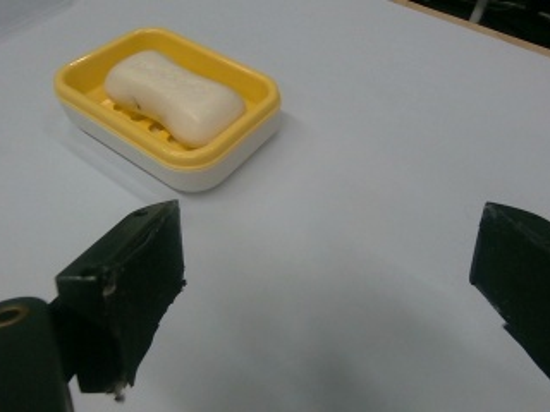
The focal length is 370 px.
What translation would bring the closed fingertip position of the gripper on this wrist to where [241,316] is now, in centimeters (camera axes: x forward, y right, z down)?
(7.7, -3.0, 4.9)

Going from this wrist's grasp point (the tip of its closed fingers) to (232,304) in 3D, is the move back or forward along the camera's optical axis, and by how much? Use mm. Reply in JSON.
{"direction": "forward", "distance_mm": 81}

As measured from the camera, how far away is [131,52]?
10.81 inches

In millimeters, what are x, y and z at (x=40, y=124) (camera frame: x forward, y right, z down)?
(265, -163, -57)

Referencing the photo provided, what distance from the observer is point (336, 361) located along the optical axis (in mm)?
177

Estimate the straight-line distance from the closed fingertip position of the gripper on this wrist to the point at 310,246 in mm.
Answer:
104

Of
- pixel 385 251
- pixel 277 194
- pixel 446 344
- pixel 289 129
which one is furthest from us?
pixel 289 129

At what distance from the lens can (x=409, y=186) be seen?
0.245 m

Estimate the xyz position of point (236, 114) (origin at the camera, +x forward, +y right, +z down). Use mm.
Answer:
(227, -23, -56)

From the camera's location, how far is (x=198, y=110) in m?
0.219

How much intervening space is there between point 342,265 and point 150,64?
0.172 metres

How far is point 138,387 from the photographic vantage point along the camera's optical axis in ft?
0.554

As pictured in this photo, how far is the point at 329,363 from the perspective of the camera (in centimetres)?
17.7

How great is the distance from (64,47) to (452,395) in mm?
377

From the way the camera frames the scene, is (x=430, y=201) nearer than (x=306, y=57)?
Yes

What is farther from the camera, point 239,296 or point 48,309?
point 239,296

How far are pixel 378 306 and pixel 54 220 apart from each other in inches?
7.42

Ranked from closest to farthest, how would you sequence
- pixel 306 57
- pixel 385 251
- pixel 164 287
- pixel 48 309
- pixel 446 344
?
pixel 48 309, pixel 164 287, pixel 446 344, pixel 385 251, pixel 306 57

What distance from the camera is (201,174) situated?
0.210m

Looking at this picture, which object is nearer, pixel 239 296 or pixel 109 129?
pixel 239 296

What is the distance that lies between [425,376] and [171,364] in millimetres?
120

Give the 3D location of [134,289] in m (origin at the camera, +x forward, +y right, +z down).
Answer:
(0.071, -0.026, 0.016)

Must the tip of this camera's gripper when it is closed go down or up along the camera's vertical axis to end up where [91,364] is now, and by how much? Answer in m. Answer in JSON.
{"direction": "down", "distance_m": 0.022}

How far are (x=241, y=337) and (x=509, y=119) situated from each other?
268mm

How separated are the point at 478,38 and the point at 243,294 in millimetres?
351

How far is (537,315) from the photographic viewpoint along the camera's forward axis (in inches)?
2.77

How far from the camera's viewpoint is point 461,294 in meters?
0.199
